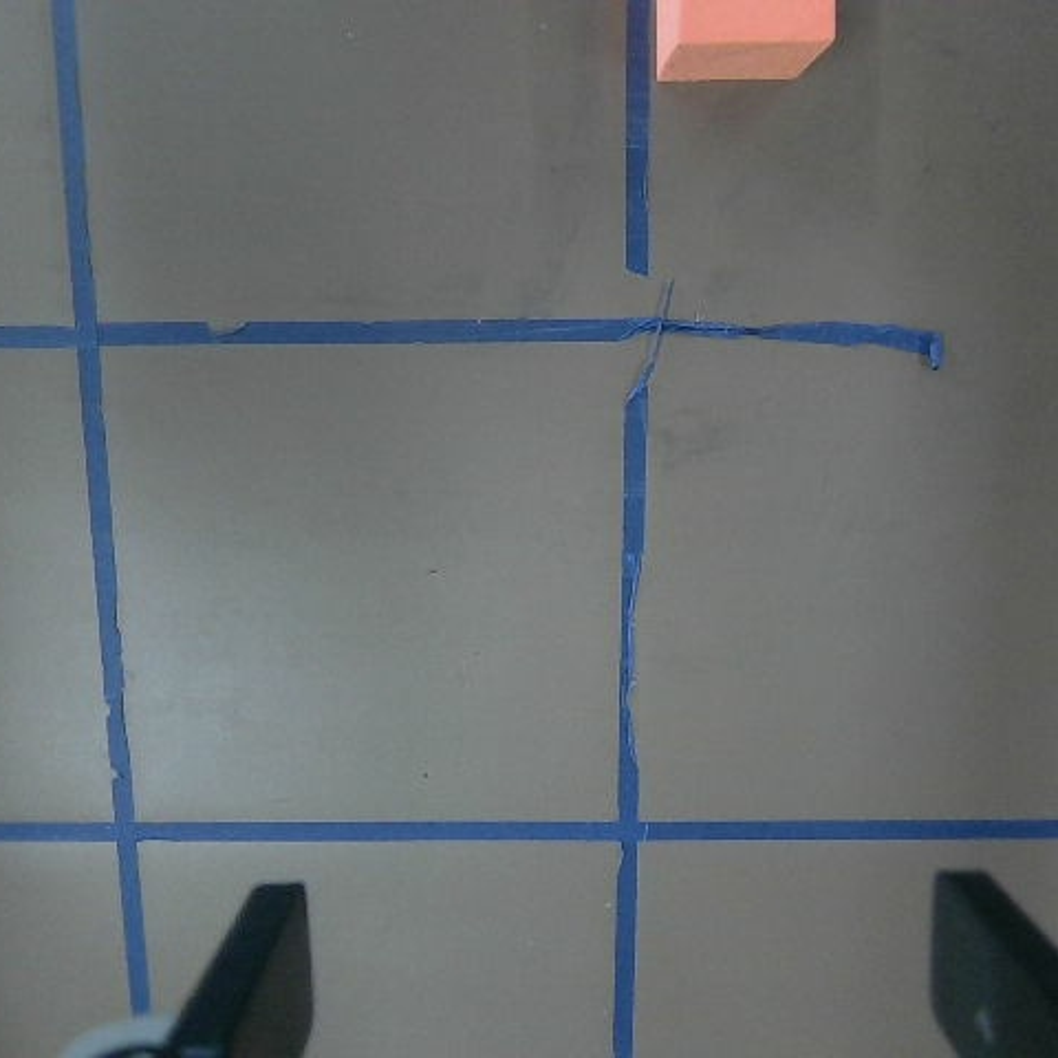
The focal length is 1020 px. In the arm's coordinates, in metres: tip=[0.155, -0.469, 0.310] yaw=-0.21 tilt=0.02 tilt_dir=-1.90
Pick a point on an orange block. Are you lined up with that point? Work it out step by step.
Orange block: pixel (706, 38)
Where the gripper would land: (570, 576)
Offset right in the picture ≈ 0.052 m
Offset up in the picture ≈ 0.211 m
Picture right, in the arm's axes = (cos(yaw), sin(yaw)) = (cos(-0.21), sin(-0.21)) = (0.978, -0.208)
Picture up, in the arm's axes = (-sin(yaw), cos(yaw)) = (0.208, 0.978)
Move = offset right × picture right + offset up × picture up = 0.052 × (0.978, -0.208) + 0.211 × (0.208, 0.978) = (0.095, 0.196) m
Goal = tip + move = (0.155, -0.469) + (0.095, 0.196) = (0.250, -0.273) m
Length of the move = √(0.095² + 0.196²) = 0.218 m
Lined up (within 0.02 m)? 0.218 ≥ 0.02, so no
